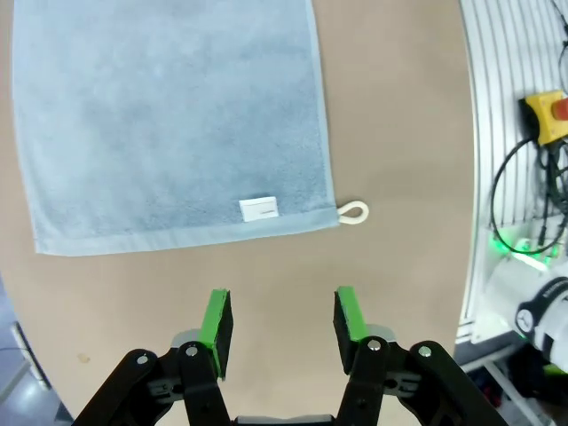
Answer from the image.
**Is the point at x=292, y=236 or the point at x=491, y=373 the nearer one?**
The point at x=292, y=236

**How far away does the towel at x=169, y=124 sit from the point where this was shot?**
27 cm

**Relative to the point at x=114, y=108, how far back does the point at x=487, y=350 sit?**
125 cm

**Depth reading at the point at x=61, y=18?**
23 cm

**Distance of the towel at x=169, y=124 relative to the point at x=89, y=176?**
10 cm

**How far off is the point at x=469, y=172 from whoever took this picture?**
30 cm

